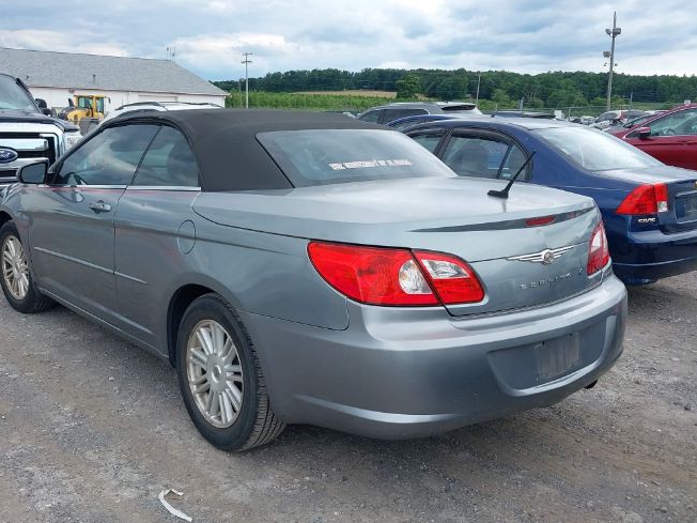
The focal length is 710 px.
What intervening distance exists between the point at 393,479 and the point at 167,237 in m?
1.58

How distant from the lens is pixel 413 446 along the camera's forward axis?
3480 mm

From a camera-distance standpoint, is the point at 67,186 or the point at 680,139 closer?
the point at 67,186

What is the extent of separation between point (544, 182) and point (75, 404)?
3.97 meters

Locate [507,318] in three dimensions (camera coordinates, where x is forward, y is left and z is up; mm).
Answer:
(2825, -627, -225)

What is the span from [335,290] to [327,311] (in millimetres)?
89

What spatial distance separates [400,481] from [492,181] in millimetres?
1655

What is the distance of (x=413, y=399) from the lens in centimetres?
264

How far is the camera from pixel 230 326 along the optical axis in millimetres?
3091

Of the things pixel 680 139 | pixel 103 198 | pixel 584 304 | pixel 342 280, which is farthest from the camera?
pixel 680 139

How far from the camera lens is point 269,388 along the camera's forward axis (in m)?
2.95

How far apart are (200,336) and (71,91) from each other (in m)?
64.3

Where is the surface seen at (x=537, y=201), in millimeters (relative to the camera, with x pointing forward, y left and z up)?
(3226, -847, 269)

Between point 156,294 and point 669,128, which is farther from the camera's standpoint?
point 669,128

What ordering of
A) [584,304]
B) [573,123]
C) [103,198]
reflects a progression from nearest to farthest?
[584,304] → [103,198] → [573,123]

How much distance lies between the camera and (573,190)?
5589 mm

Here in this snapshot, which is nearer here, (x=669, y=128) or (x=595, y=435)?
(x=595, y=435)

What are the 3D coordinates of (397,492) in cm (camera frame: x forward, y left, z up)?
(306, -21, -100)

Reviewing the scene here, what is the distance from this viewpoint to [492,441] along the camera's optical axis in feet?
11.6

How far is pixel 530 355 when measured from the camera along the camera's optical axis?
2.87m

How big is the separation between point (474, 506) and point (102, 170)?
9.50 ft

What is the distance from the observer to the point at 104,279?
4066 mm

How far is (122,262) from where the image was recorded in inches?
151
